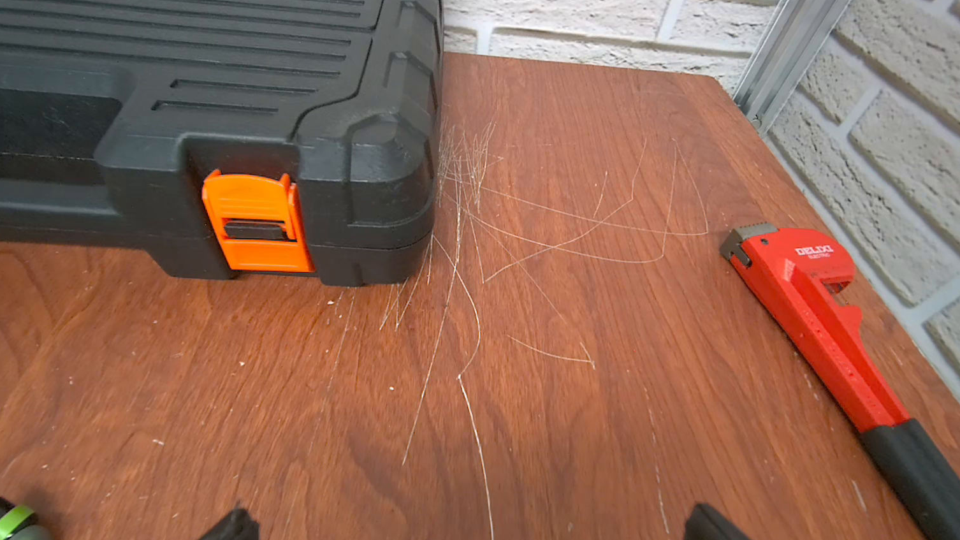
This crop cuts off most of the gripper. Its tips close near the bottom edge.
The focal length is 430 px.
The three-part move needed to put the fingertips on the large black ribbed case at <145, 78> is 0.134 meters left, 0.081 meters up and 0.128 meters forward.
The red pipe wrench at <809, 308> lies to the gripper's right.
Along where the gripper points, the separation between its tips and the red pipe wrench at <809, 308> is 0.140 meters.
